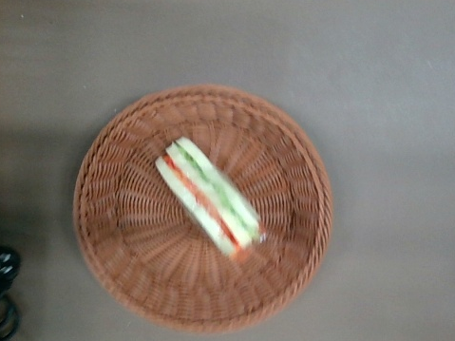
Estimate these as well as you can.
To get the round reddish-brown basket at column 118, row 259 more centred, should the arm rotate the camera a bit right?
no

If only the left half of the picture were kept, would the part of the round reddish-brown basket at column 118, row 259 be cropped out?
no

